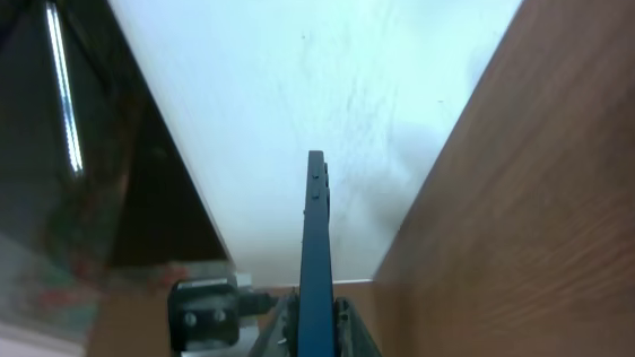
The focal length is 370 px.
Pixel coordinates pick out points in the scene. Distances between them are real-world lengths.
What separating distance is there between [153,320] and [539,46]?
967 millimetres

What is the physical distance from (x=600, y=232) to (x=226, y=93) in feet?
1.24

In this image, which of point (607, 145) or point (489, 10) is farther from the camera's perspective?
point (489, 10)

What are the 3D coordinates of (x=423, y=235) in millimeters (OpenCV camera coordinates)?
(182, 98, 626)

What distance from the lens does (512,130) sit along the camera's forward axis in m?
0.36

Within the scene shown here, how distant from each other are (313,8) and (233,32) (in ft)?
0.27

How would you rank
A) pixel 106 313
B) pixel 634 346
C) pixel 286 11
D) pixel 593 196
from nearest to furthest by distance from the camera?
pixel 634 346 → pixel 593 196 → pixel 286 11 → pixel 106 313

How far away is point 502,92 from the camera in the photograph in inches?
14.72

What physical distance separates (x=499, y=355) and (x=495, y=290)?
0.226 ft

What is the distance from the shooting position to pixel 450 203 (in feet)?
1.68

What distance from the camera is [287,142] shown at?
1.684 feet

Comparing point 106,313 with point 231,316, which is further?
point 106,313

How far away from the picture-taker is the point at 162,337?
0.89 meters

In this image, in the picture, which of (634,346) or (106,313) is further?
(106,313)

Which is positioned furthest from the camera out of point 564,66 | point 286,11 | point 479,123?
point 479,123

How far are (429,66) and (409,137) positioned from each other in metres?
0.13

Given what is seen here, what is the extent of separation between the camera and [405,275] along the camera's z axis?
0.74 metres

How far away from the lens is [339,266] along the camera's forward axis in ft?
3.10

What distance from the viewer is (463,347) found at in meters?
0.48

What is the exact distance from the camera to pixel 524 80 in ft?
1.11

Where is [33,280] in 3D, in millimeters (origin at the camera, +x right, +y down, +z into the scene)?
(-769, 277, 998)

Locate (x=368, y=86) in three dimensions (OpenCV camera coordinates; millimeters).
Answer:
(61, -108, 429)

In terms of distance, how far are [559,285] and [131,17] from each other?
44.5 centimetres
